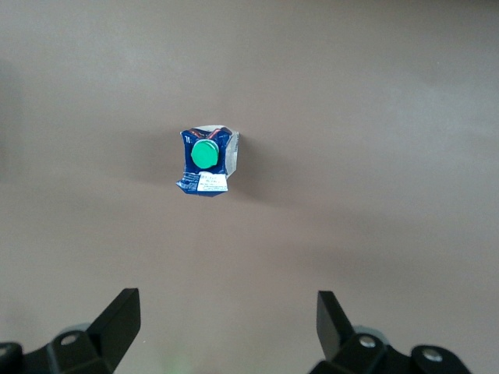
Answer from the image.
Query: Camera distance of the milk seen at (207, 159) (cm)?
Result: 35.2
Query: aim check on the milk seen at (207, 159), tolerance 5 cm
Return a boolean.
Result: False
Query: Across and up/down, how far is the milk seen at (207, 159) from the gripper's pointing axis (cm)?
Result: left 3.9; up 7.1
